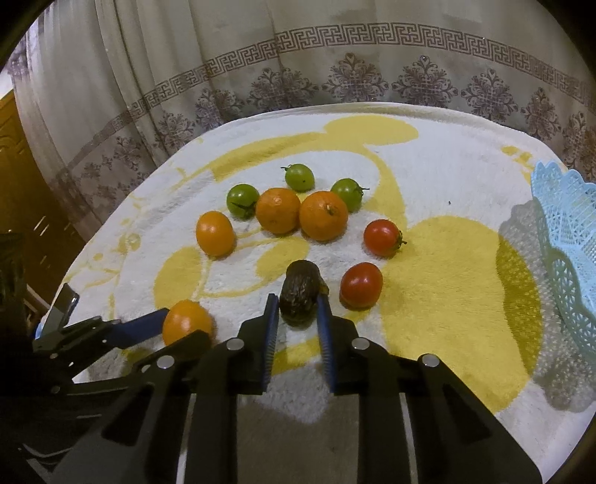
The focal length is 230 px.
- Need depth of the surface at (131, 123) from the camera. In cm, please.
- Roughly 54.8cm
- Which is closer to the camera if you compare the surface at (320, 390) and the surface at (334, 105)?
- The surface at (320, 390)
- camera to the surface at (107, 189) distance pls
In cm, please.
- Roughly 85.8cm
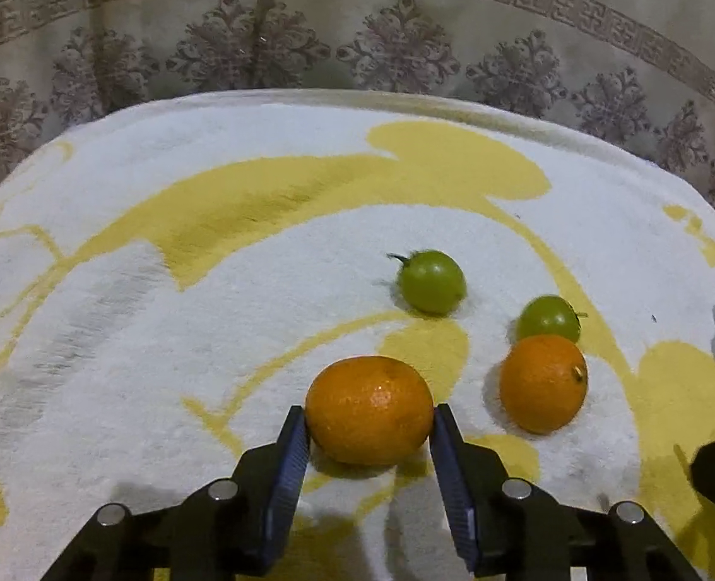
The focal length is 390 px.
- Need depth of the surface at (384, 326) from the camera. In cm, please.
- Roughly 17.2cm
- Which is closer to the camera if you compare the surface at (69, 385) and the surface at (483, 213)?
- The surface at (69, 385)
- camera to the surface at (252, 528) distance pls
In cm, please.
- Roughly 6.7cm
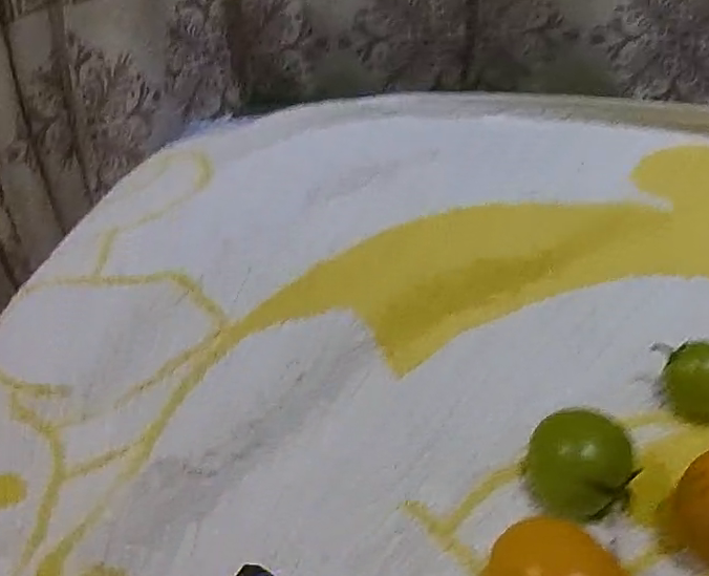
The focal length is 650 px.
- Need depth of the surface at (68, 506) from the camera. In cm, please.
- Roughly 22.0cm
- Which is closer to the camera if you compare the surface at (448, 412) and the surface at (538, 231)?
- The surface at (448, 412)
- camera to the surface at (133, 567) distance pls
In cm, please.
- Roughly 19.7cm
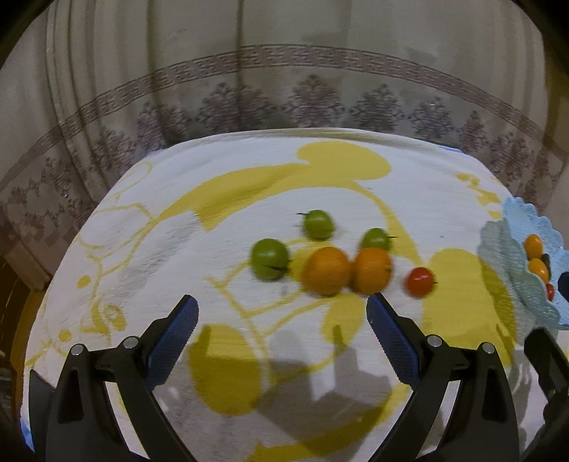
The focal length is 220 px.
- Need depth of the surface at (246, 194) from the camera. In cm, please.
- Roughly 26.1cm
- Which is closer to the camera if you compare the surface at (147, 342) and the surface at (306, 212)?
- The surface at (147, 342)
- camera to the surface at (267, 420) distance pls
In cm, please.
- Roughly 11.0cm
